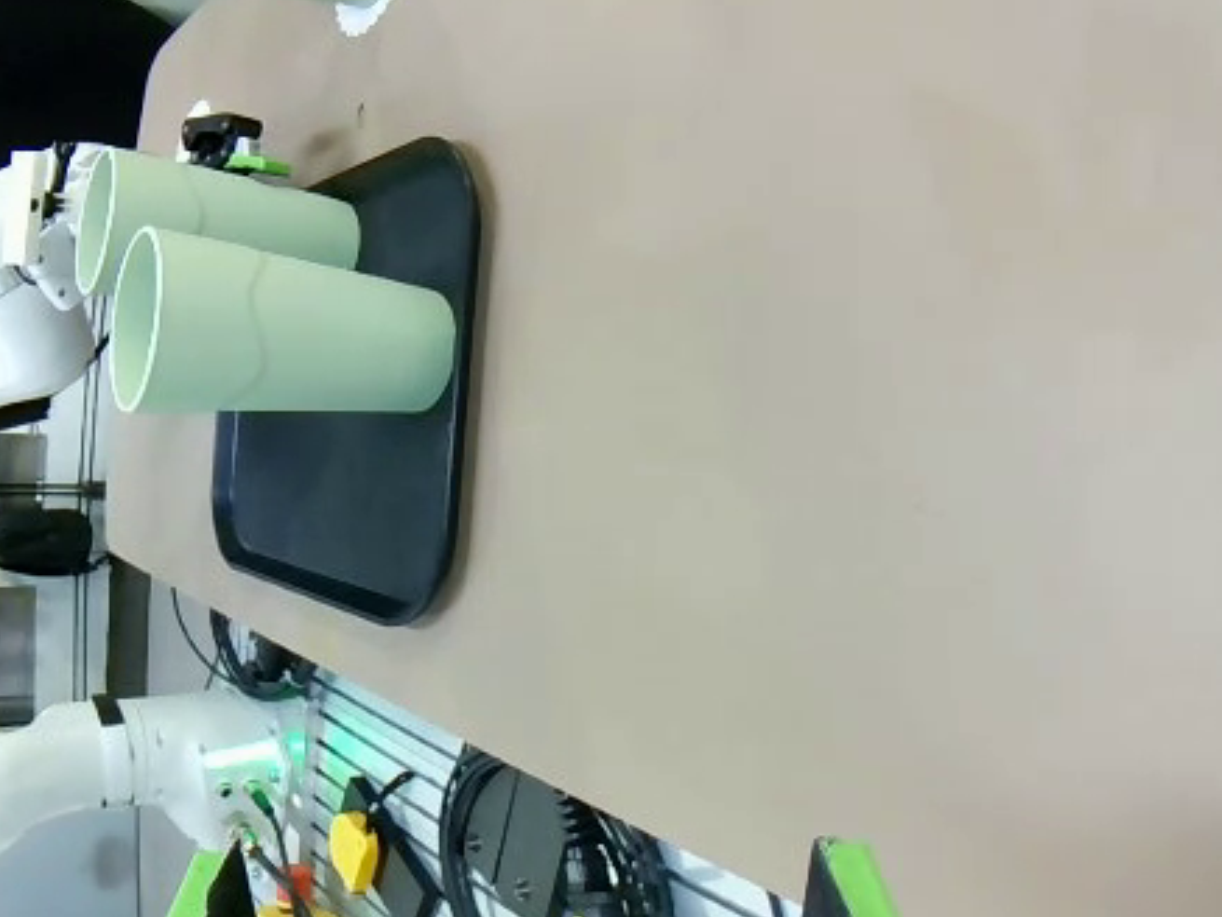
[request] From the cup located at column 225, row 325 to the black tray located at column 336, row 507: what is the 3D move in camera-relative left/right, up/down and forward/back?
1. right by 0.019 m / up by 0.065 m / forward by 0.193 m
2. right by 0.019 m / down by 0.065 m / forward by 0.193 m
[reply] 2.
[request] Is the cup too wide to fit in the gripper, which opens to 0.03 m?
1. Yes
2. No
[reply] 1.
